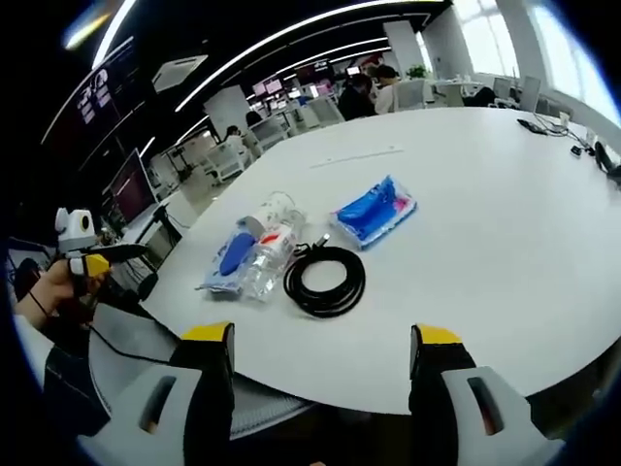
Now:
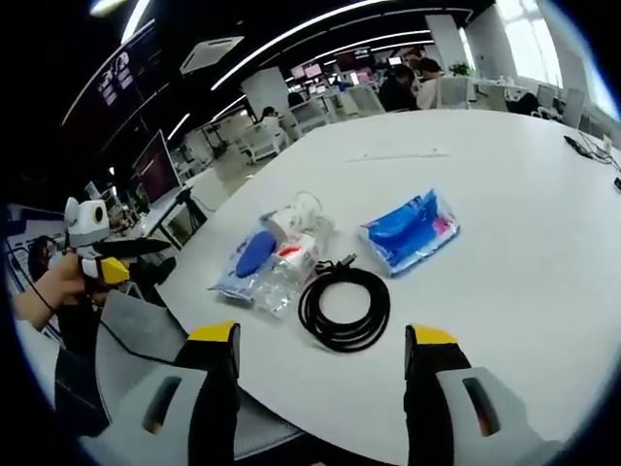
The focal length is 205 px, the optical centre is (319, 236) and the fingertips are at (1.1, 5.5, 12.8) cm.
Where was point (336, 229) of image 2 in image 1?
[308, 222]
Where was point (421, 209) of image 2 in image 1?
[381, 193]
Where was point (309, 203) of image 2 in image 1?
[282, 200]
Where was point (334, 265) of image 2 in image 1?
[310, 247]
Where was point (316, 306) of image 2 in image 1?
[299, 282]
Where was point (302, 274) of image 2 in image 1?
[283, 258]
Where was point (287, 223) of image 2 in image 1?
[265, 218]
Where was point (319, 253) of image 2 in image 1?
[296, 239]
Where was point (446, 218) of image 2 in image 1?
[404, 198]
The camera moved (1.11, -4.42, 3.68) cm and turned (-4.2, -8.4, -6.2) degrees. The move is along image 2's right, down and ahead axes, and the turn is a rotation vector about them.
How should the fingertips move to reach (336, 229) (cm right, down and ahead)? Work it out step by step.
In image 1: (308, 222)
Lens distortion: small
Corrected for the turn = (308, 222) rotated by (4.2, 8.4, 6.2) degrees = (341, 207)
Shift in y = 207 − 229 = -22 px
Pixels from centre = 207 − 236 = -29 px
Depth = (focal length × move down − pixels from centre × move ahead) / shift = (205 × (-4.42) − (-29) × 3.68) / (-22) = (-906.1 − (-106.72)) / (-22) = -799.38 / (-22) = 36.3 cm
Right of the camera = (x − centre x) × depth / focal length = (336 − 319) × 36.3 / 205 = 3.0 cm
Down from the camera = (y − centre y) × depth / focal length = (229 − 236) × 36.3 / 205 = -1.2 cm
From the fingertips = (right, down, depth) − fingertips = (3.0, -1.2, 36.3) − (1.1, 5.5, 12.8) = (1.9, -6.7, 23.5) cm
Between the fingers? no
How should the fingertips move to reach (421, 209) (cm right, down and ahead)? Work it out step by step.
In image 1: (381, 193)
Lens distortion: small
Corrected for the turn = (381, 193) rotated by (4.2, 8.4, 6.2) degrees = (423, 183)
Shift in y = 183 − 209 = -26 px
Pixels from centre = 183 − 236 = -53 px
Depth = (focal length × move down − pixels from centre × move ahead) / shift = (205 × (-4.42) − (-53) × 3.68) / (-26) = (-906.1 − (-195.04)) / (-26) = -711.06 / (-26) = 27.3 cm
Right of the camera ≈ 15.0 cm
Down from the camera ≈ -4.0 cm
From the fingertips = (right, down, depth) − fingertips = (15.0, -4.0, 27.3) − (1.1, 5.5, 12.8) = (13.9, -9.5, 14.5) cm
Between the fingers? no
